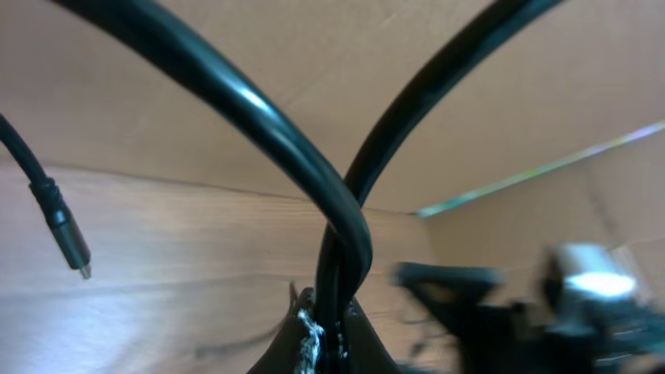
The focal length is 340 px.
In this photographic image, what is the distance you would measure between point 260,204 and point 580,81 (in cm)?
57.6

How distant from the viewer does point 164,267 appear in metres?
0.492

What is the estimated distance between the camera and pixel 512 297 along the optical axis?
2.910ft

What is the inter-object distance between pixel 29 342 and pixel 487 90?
65.0 cm

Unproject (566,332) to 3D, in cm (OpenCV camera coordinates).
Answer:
(13.6, 8.5, 19.4)

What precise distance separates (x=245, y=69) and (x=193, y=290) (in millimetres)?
339

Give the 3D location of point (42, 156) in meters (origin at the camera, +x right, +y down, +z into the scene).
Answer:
(-0.369, -0.040, 0.424)

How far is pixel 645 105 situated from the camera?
24.89 inches

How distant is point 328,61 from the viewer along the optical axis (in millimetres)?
375

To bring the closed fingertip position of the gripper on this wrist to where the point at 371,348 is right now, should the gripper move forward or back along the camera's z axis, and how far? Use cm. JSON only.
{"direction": "back", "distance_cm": 3.4}

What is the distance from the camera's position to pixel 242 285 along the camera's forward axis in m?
0.566

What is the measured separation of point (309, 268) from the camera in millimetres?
681

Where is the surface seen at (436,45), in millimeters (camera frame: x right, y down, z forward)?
(118, -162, 383)

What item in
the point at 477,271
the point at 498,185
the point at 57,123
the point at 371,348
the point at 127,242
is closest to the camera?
the point at 371,348

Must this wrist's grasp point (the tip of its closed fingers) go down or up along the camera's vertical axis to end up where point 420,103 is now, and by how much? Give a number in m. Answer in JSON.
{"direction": "up", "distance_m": 0.050}

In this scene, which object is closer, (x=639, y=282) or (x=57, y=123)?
(x=57, y=123)

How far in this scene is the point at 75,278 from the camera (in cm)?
41.4

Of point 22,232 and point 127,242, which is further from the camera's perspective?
point 127,242

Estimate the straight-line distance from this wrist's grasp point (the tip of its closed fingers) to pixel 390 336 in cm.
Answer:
75.4

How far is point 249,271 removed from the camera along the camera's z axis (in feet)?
1.923

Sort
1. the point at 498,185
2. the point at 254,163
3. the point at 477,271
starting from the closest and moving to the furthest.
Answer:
the point at 477,271 < the point at 254,163 < the point at 498,185

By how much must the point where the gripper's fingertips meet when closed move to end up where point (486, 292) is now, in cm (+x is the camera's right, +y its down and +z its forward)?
(11.9, 4.7, 16.3)

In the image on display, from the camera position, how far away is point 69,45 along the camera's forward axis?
0.959ft

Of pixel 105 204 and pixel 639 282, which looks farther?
pixel 639 282

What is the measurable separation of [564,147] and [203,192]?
0.779 m

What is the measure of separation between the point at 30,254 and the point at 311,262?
43.8 centimetres

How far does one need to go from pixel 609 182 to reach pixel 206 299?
89.5cm
